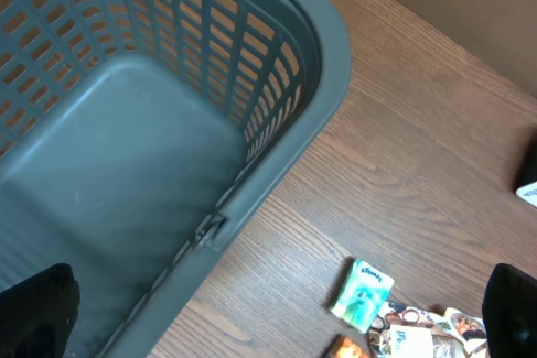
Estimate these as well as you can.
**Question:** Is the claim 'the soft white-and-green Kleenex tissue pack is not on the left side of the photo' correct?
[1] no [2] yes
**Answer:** 2

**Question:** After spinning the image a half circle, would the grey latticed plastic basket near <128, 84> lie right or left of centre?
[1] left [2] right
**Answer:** 2

